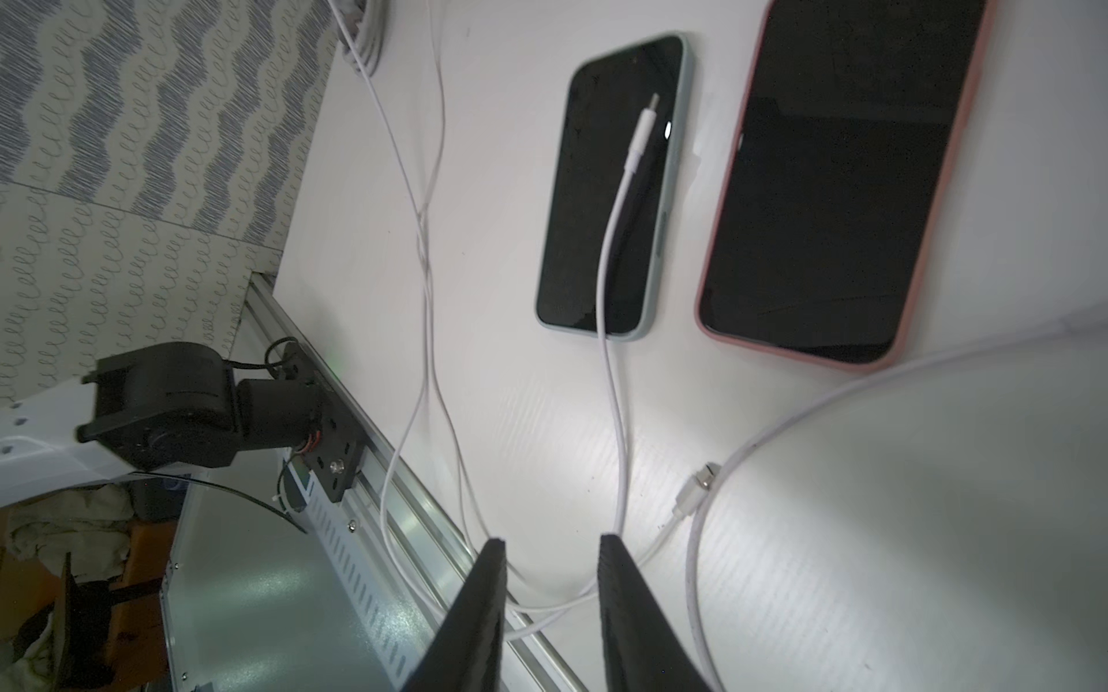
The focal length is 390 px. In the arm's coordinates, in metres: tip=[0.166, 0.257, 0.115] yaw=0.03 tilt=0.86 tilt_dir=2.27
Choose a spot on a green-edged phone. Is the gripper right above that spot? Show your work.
Green-edged phone: at (575, 196)
Going straight down, the gripper lands at: (684, 491)
Gap right in the picture ≈ -0.054 m
Gap up in the picture ≈ 0.150 m
Picture right, in the arm's axes = (cos(yaw), sin(yaw)) = (cos(0.03), sin(0.03)) = (1.000, 0.030)
Picture up, in the arm's axes = (-sin(yaw), cos(yaw)) = (-0.030, 1.000)
Move = gap right × picture right + gap up × picture up = -0.054 × (1.000, 0.030) + 0.150 × (-0.030, 1.000) = (-0.058, 0.148) m
Target = tip + move = (0.166, 0.257) + (-0.058, 0.148) = (0.108, 0.405) m
Length of the move = √((-0.058)² + 0.148²) = 0.159 m
Lined up (within 0.02 m)? 0.159 ≥ 0.02, so no
